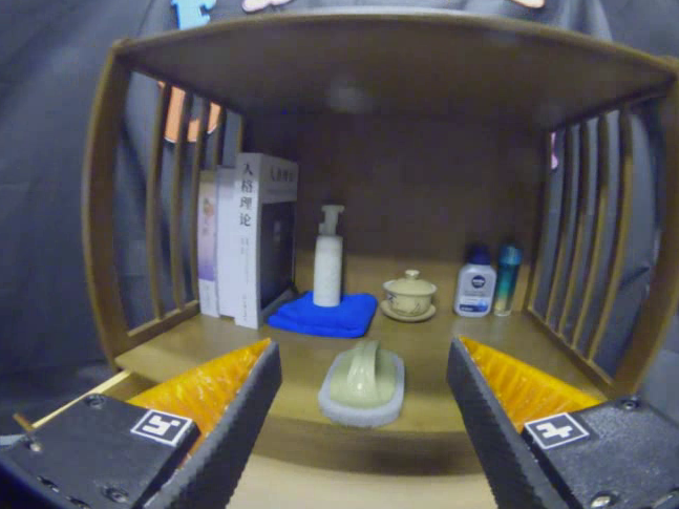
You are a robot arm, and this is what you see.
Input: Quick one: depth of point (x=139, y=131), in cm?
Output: Somewhere near 94.3 cm.
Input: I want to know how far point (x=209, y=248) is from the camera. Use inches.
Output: 17.8 in.
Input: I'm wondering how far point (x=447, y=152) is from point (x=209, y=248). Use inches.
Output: Approximately 16.0 in.
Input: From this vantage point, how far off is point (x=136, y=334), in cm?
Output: Depth: 35.0 cm.
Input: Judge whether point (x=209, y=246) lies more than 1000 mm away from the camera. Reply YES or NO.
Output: NO.
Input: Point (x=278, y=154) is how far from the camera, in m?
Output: Maybe 0.565 m.
